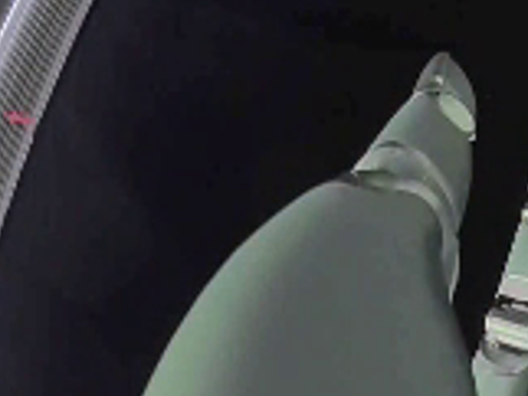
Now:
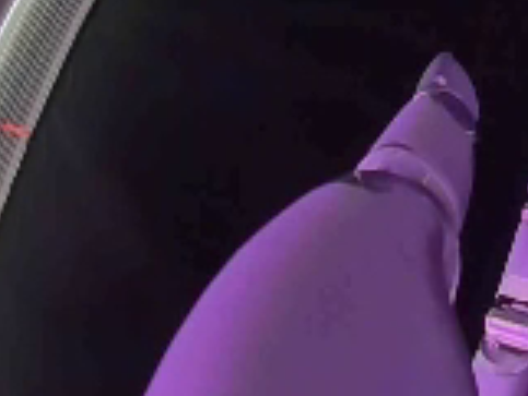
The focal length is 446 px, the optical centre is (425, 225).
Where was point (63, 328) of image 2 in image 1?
[75, 313]
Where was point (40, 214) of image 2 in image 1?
[49, 202]
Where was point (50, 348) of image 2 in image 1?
[62, 333]
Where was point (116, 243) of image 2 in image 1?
[126, 227]
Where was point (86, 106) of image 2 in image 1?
[93, 94]
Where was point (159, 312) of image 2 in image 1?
[170, 292]
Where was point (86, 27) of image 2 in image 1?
[91, 17]
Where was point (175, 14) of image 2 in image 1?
[180, 1]
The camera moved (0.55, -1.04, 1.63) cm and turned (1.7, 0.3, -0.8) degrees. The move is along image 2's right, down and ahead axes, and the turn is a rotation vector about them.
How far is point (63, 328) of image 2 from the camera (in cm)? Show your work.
Match in image 1: (75, 313)
Lens distortion: too large to triangulate
Estimated depth ≈ 71.0 cm
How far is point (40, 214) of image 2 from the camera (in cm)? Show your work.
Match in image 1: (49, 202)
Lens distortion: too large to triangulate
Estimated depth ≈ 81.8 cm
